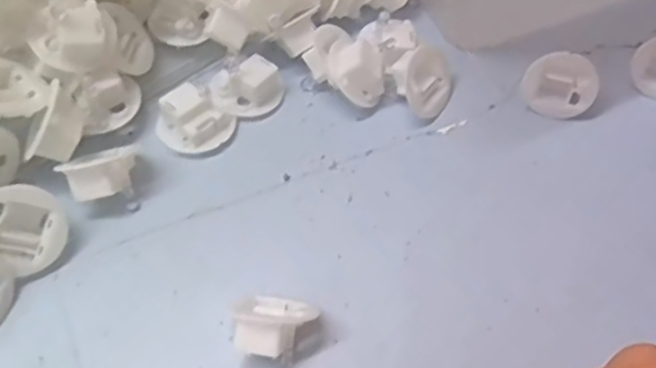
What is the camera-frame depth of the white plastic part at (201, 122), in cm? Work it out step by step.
Edges: (161, 97), (220, 147)
True span across the view ≈ 3.3 cm
Apparent span = √((220 − 161)² + (147 − 97)²) = 77 px
Focal length ≈ 660 px
Distance from the camera = focal length × true span ÷ apparent span = 660 × 3.3 ÷ 77 = 28.3 cm
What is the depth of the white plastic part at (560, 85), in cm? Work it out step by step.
Edges: (520, 85), (599, 85)
True span across the view ≈ 3.6 cm
Apparent span = 599 − 520 = 79 px
Distance from the camera = focal length × true span ÷ apparent span = 660 × 3.6 ÷ 79 = 30.1 cm
